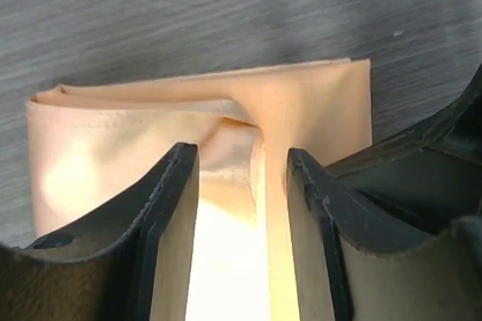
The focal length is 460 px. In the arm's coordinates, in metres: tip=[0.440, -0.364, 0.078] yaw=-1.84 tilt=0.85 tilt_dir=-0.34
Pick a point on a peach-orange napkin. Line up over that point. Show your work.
Peach-orange napkin: pixel (96, 138)
Spot straight below the gripper: (233, 142)
Gap right in the picture ≈ -0.056 m
Gap up in the picture ≈ 0.003 m
Picture right, in the arm's axes = (cos(yaw), sin(yaw)) = (cos(-1.84), sin(-1.84)) = (-0.266, -0.964)
Picture up, in the arm's axes = (-sin(yaw), cos(yaw)) = (0.964, -0.266)
Move = gap right · picture right + gap up · picture up = -0.056 · (-0.266, -0.964) + 0.003 · (0.964, -0.266) = (0.018, 0.053) m
Goal = tip + move = (0.440, -0.364) + (0.018, 0.053) = (0.458, -0.311) m
Length of the move = √(0.018² + 0.053²) = 0.056 m
Lined up to begin with (within 0.02 m)? 0.056 ≥ 0.02, so no
